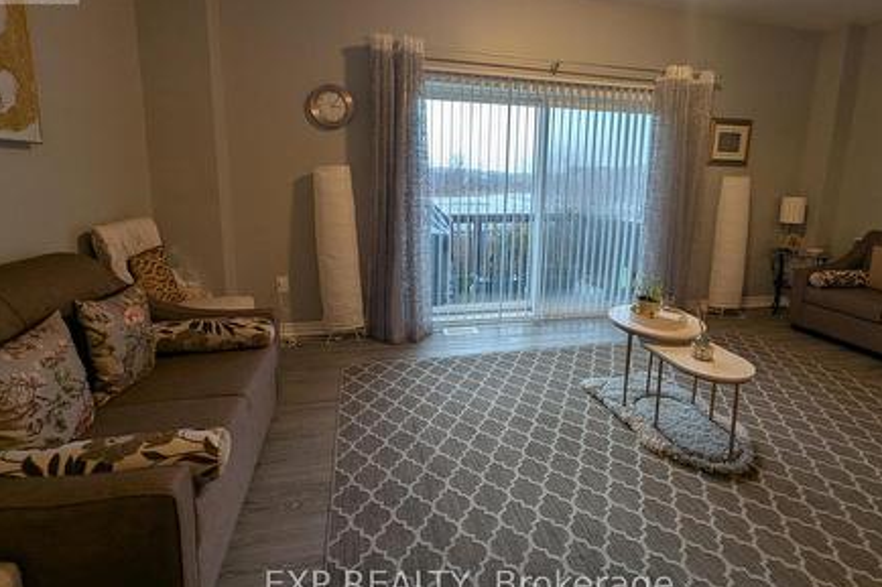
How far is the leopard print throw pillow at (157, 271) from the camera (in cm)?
235.3
